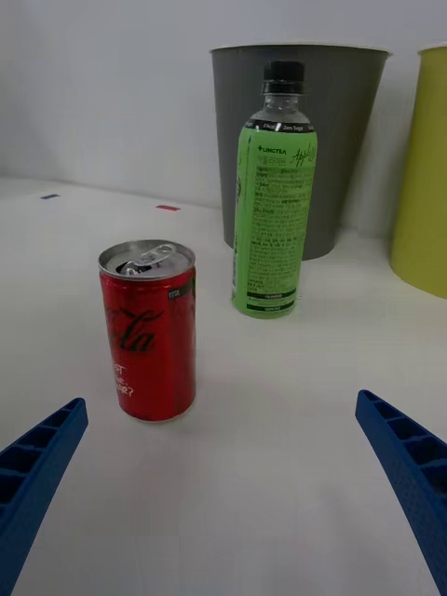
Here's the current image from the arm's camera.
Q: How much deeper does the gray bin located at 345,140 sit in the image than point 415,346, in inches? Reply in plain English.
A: The gray bin located at 345,140 sits 3.2 inches further back.
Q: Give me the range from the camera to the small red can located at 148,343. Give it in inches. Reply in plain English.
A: About 7.7 inches from the camera.
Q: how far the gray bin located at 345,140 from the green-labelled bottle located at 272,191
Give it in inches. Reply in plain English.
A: It's about 6.7 inches.
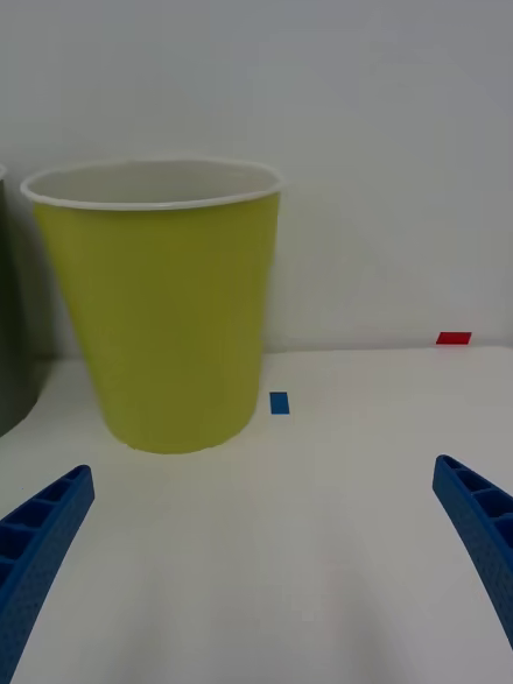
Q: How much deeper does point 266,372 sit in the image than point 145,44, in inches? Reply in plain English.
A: Point 266,372 sits 5.6 inches further back.
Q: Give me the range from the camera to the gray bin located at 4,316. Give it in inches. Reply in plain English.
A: About 15.9 inches from the camera.
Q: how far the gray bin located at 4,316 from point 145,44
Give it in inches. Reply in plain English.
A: It's about 10.6 inches.
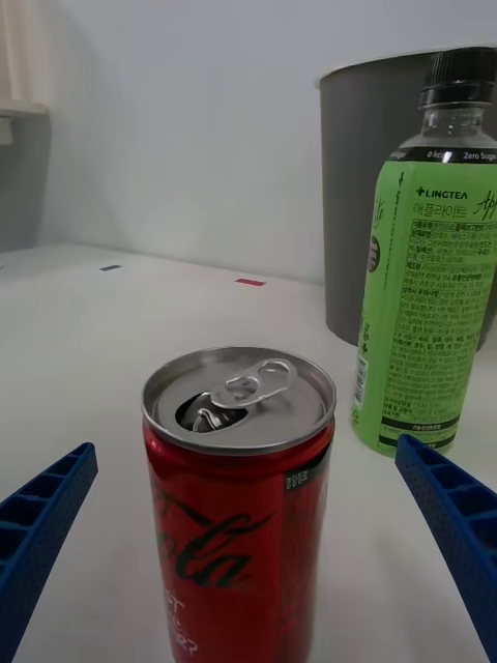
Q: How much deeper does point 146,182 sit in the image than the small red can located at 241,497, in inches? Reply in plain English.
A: Point 146,182 sits 23.7 inches further back.
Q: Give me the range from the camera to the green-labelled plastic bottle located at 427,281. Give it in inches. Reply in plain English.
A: About 7.6 inches from the camera.
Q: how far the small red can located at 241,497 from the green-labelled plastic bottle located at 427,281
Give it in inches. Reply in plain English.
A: It's about 5.8 inches.
